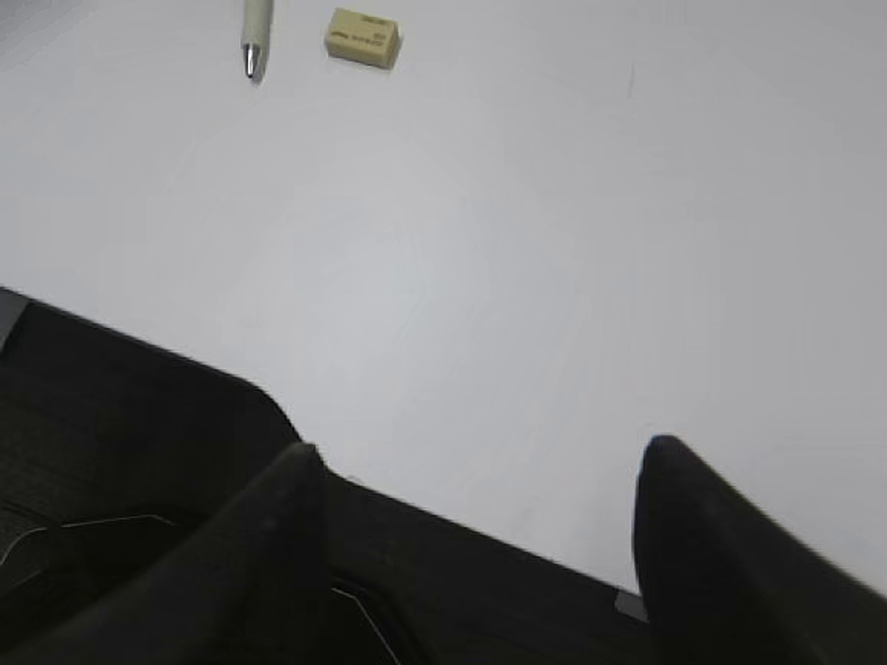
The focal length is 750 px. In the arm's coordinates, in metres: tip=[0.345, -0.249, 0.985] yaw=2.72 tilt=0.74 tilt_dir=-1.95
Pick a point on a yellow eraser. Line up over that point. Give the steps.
Yellow eraser: at (359, 37)
Going straight down, the gripper lands at: (497, 549)
Offset right in the picture ≈ -0.064 m
Offset up in the picture ≈ 0.243 m
Picture right, in the arm's axes = (cos(yaw), sin(yaw)) = (cos(2.72), sin(2.72)) = (-0.912, 0.409)
Picture up, in the arm's axes = (-sin(yaw), cos(yaw)) = (-0.409, -0.912)
Move = offset right · picture right + offset up · picture up = -0.064 · (-0.912, 0.409) + 0.243 · (-0.409, -0.912) = (-0.041, -0.248) m
New position = tip + move = (0.345, -0.249) + (-0.041, -0.248) = (0.304, -0.497) m
Distance to move = √((-0.041)² + (-0.248)²) = 0.251 m
Lined up before moving (within 0.02 m)? 0.251 ≥ 0.02, so no
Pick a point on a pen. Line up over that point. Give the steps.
Pen: at (256, 22)
Going straight down, the gripper lands at: (497, 549)
Offset right in the picture ≈ -0.116 m
Offset up in the picture ≈ 0.256 m
Picture right, in the arm's axes = (cos(yaw), sin(yaw)) = (cos(2.72), sin(2.72)) = (-0.912, 0.409)
Picture up, in the arm's axes = (-sin(yaw), cos(yaw)) = (-0.409, -0.912)
Move = offset right · picture right + offset up · picture up = -0.116 · (-0.912, 0.409) + 0.256 · (-0.409, -0.912) = (0.001, -0.281) m
New position = tip + move = (0.345, -0.249) + (0.001, -0.281) = (0.346, -0.530) m
Distance to move = √(0.001² + (-0.281)²) = 0.281 m
Lined up before moving (within 0.02 m)? 0.281 ≥ 0.02, so no
